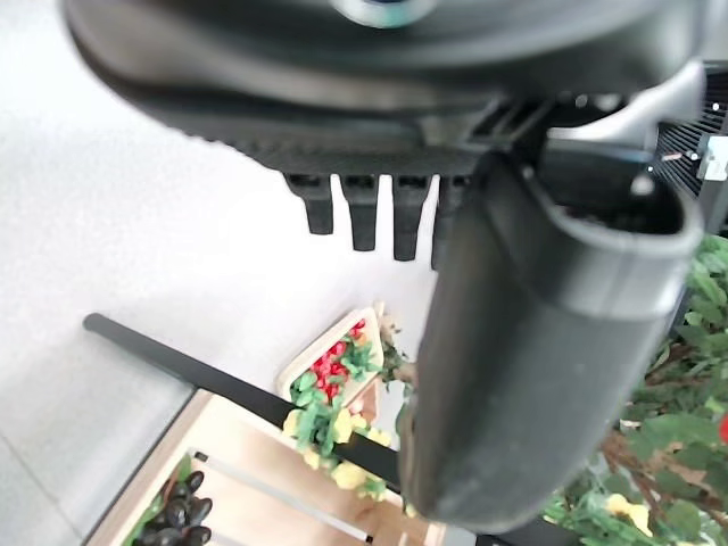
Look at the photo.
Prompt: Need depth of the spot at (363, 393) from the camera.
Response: Maybe 1299 mm.

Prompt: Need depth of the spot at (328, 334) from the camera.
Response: Maybe 1167 mm.

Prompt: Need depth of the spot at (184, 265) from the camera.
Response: Maybe 723 mm.

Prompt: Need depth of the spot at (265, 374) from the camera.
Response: Maybe 979 mm.

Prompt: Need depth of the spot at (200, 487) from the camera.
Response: Maybe 410 mm.

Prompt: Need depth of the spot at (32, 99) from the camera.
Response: Maybe 481 mm.

